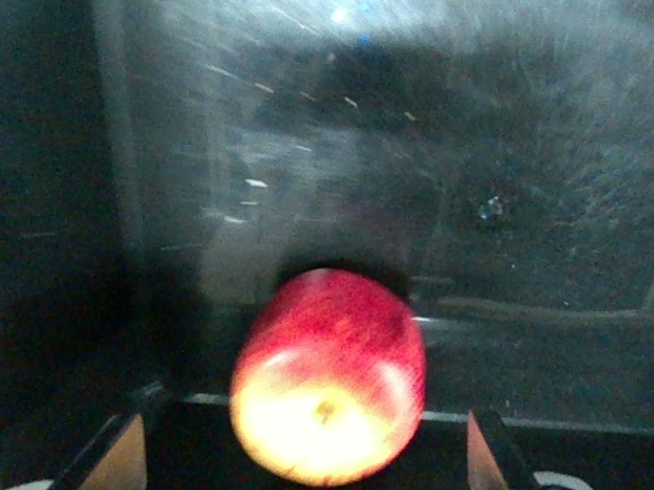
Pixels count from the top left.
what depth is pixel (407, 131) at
About 20.6 centimetres

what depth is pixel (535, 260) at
About 22.8 centimetres

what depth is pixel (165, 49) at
About 20.0 centimetres

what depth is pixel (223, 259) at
About 23.8 centimetres

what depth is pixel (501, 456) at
About 12.4 centimetres

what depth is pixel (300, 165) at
About 21.6 centimetres

